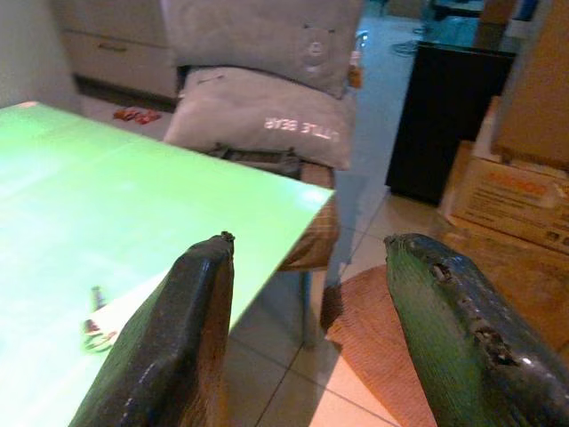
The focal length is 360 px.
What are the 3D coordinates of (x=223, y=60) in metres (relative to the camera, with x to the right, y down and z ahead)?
(-0.131, -0.343, 0.805)

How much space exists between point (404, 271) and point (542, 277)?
0.81 m

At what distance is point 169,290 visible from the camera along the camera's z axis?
0.07 metres

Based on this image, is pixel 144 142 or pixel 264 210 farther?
pixel 144 142

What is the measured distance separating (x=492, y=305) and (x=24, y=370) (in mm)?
309

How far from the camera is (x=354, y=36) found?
74.7cm

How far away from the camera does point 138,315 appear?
0.07 meters

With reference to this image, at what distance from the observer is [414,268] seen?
82 millimetres

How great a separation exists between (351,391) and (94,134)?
72.7 centimetres

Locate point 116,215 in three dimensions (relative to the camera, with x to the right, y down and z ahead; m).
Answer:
(-0.184, 0.004, 0.397)

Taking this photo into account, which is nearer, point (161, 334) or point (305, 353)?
point (161, 334)

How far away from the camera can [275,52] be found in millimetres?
760

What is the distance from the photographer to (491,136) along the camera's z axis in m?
0.75

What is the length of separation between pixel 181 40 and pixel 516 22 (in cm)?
96.5

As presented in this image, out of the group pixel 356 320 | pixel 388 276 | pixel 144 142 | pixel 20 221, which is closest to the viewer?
pixel 388 276

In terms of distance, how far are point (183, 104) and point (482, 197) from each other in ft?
2.21

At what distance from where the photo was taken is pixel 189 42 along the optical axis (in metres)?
0.80

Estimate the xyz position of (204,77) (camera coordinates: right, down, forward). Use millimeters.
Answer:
(-177, -311, 824)

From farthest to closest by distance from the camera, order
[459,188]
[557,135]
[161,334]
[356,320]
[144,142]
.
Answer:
[356,320], [459,188], [557,135], [144,142], [161,334]

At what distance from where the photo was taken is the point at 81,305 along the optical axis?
0.30 metres

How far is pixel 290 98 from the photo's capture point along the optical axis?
30.26 inches

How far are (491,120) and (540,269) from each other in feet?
1.17

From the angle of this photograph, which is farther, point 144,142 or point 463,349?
point 144,142
